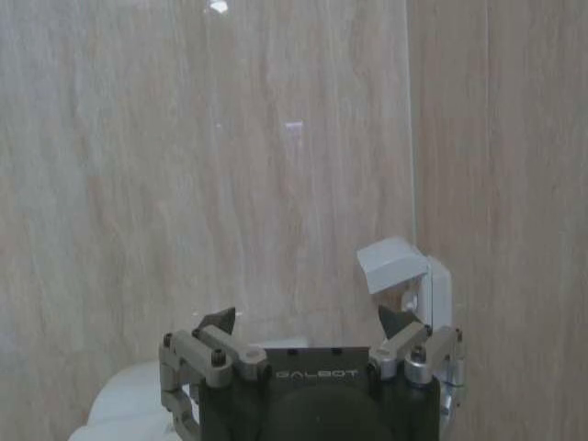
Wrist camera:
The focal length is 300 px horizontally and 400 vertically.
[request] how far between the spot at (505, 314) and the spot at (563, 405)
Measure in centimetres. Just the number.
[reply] 9.8
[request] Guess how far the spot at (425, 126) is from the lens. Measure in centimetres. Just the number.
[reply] 59.3
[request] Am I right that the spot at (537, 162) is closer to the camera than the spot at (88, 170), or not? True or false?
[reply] true
